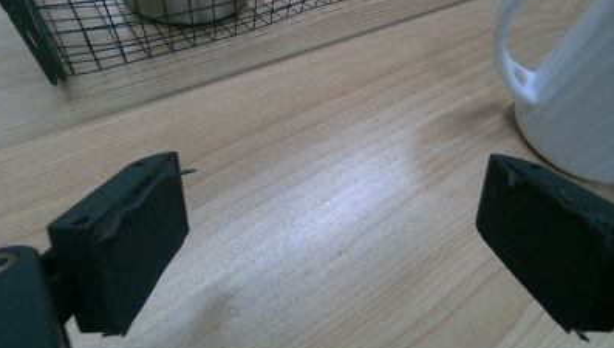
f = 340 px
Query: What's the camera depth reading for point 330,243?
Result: 150 mm
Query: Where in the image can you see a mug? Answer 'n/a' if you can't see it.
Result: 577,87
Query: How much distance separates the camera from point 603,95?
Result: 155 mm
